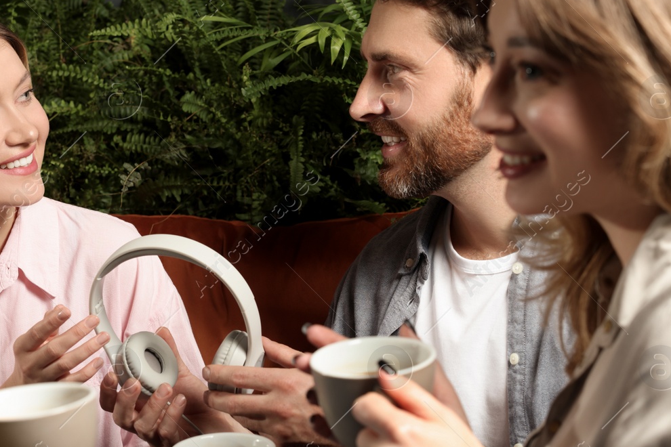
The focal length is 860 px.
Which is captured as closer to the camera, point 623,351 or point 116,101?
point 623,351

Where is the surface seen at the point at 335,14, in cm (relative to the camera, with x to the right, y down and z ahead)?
(0, -74, 309)

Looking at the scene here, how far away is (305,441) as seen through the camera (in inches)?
64.8

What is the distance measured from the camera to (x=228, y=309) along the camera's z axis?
2.69m

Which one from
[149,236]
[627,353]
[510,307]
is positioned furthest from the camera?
[510,307]

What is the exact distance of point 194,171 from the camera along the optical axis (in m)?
2.99

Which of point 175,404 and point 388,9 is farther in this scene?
point 388,9

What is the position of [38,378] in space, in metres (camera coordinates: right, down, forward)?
(-0.56, 0.29, 1.58)

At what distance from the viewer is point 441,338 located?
6.61 feet

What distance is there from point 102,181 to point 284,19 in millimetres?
873

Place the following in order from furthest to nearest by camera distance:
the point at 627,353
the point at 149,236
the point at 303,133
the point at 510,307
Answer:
the point at 303,133, the point at 510,307, the point at 149,236, the point at 627,353

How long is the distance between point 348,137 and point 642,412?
2.06 meters

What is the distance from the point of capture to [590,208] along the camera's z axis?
1.02 m

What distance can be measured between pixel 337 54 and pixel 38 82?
1.21 metres

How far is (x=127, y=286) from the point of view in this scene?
206cm

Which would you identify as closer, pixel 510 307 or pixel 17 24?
pixel 510 307

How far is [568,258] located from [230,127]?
5.99 ft

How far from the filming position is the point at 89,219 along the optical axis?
7.07ft

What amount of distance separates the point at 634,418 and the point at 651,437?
0.10 feet

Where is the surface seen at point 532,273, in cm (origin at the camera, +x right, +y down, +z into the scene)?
(43, 11, 195)

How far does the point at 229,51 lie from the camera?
3003 millimetres

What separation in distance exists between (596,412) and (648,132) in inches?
11.9

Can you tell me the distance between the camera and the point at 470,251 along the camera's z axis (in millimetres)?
2127
